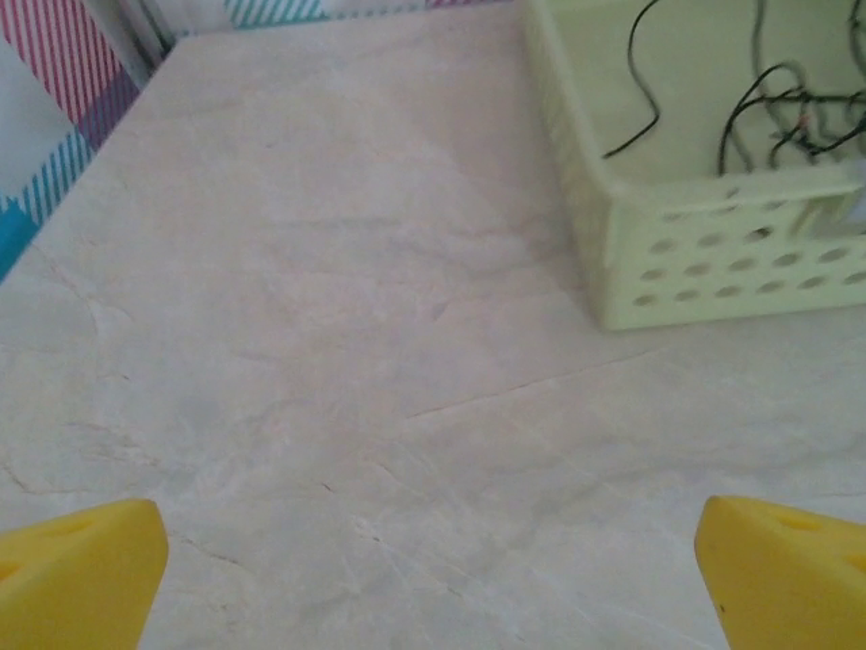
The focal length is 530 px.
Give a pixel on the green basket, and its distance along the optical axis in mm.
column 704, row 259, 174 mm

